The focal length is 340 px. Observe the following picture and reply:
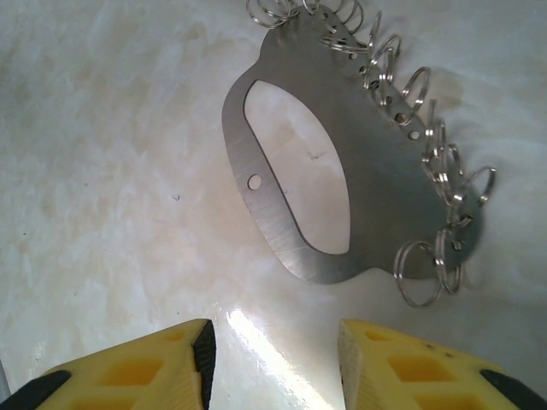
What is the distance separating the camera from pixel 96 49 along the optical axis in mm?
271

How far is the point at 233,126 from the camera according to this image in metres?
0.181

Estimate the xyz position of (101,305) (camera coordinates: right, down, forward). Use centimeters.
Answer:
(-10.2, 5.7, 19.8)

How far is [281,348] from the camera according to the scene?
0.140 meters

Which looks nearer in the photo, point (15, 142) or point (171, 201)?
point (171, 201)

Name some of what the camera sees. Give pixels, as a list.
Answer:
- small rings [419,273]

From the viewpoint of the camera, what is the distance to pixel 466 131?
0.126 meters

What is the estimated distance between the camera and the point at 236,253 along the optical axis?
16.2 centimetres

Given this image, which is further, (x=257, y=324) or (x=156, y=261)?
(x=156, y=261)

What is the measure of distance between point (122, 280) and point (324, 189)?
129 millimetres

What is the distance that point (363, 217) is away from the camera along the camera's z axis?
0.449 feet

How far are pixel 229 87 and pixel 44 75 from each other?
22.6 centimetres

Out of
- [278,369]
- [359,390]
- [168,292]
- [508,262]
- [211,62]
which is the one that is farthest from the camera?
[211,62]

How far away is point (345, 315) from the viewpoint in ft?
0.430

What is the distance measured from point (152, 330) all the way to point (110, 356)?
0.372ft

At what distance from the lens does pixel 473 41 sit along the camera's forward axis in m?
0.132

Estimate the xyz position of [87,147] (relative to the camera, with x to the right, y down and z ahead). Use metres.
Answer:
(-0.136, -0.045, 0.244)

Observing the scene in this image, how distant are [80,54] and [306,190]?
253 mm
